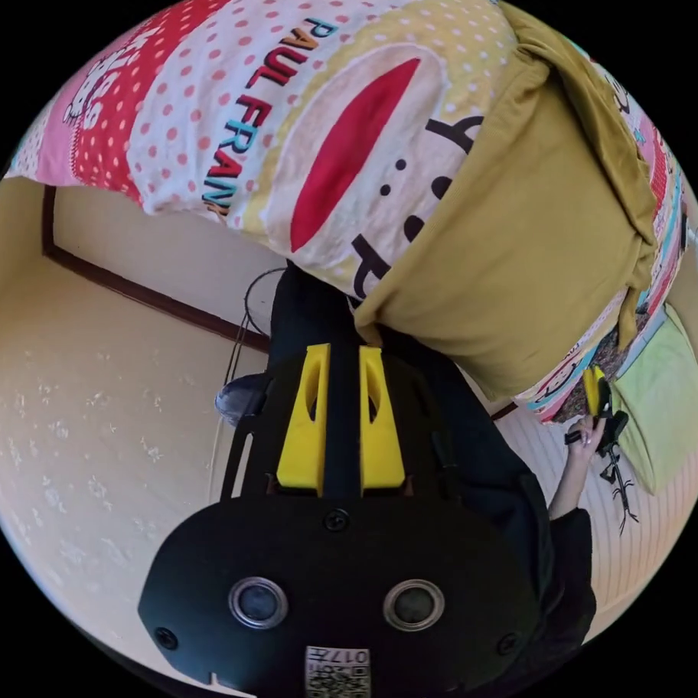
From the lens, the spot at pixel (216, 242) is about 85.2 centimetres away.
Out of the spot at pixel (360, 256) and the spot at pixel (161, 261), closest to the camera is the spot at pixel (360, 256).
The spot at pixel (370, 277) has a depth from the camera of 20.9 centimetres.
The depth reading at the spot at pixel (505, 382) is 40.5 centimetres.
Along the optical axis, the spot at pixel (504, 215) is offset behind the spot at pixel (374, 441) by 8.3 centimetres.
